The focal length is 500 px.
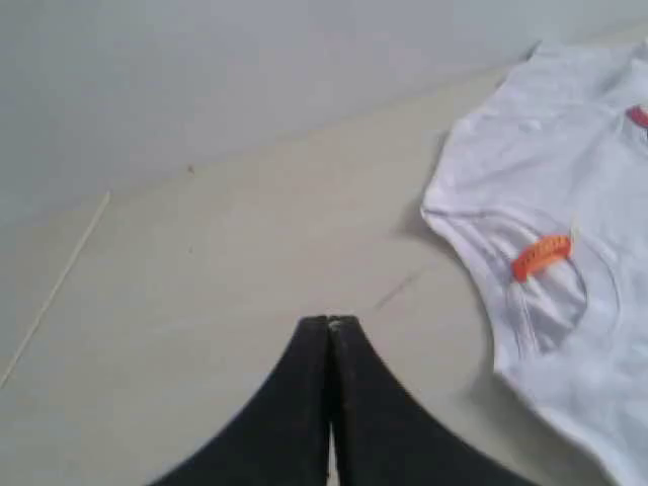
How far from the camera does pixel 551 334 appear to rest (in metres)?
0.31

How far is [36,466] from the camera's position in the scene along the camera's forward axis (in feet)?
1.17

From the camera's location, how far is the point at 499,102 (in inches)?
23.06

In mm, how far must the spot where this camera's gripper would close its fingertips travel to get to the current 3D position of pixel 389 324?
251

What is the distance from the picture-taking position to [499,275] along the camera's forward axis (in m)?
0.37

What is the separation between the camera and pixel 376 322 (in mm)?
368

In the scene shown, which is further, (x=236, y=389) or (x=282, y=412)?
(x=236, y=389)

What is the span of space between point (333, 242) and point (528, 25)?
1.331ft

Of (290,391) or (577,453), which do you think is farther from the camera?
(577,453)

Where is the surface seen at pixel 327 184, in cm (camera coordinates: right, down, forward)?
(0.6, -4.0, 55.9)

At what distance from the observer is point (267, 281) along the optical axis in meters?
0.45

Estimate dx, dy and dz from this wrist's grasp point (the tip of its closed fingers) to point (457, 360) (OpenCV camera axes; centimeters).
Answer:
(8.5, 5.8, 20.1)

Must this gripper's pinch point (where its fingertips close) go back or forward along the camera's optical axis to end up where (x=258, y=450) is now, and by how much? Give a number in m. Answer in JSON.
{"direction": "back", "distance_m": 0.054}

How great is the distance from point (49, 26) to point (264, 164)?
0.964ft

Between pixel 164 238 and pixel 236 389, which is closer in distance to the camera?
pixel 236 389

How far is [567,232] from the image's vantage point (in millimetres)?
379

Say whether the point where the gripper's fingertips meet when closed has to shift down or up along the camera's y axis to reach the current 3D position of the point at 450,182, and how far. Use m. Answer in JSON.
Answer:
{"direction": "up", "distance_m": 0.068}

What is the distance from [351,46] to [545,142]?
0.27 meters

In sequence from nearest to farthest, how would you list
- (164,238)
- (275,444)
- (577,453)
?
1. (275,444)
2. (577,453)
3. (164,238)

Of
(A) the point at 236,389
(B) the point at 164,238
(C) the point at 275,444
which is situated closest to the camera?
(C) the point at 275,444

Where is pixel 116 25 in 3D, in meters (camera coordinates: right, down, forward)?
(-0.243, -0.231, 0.596)

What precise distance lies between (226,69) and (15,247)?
1.195 ft

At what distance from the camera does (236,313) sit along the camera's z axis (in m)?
0.42

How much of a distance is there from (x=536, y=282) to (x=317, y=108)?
413mm

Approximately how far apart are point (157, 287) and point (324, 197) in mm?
193

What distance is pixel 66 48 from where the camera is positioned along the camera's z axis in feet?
1.98

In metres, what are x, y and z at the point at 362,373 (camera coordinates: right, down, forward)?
(0.007, 0.027, 0.088)
